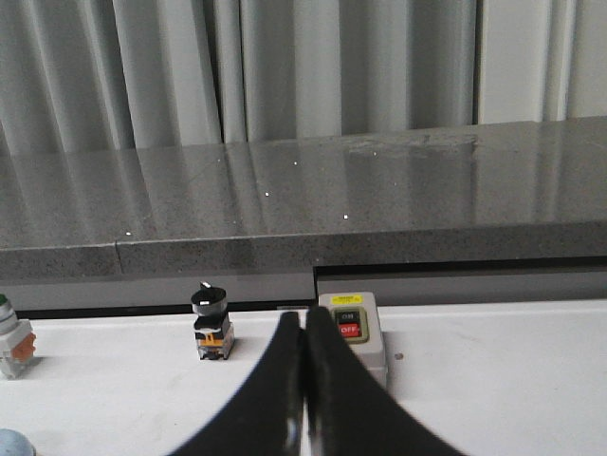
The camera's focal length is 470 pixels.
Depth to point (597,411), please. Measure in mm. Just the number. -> 366
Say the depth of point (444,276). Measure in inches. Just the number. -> 20.7
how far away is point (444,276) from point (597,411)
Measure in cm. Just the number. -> 19.3
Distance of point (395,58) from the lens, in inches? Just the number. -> 40.6
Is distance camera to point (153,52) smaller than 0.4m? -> Nope
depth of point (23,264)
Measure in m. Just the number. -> 0.548
